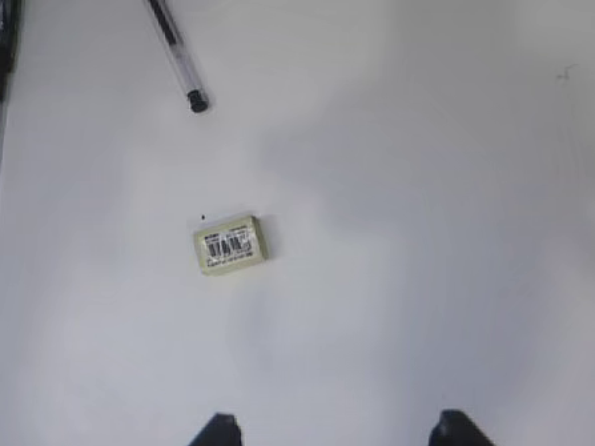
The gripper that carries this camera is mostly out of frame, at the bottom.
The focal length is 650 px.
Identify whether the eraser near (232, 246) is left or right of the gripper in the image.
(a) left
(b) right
(a)
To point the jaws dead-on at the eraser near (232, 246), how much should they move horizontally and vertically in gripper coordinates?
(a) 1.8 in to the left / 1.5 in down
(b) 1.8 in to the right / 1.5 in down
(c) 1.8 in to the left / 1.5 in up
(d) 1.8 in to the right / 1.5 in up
(a)
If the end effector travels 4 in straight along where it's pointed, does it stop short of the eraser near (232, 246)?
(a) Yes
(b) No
(a)
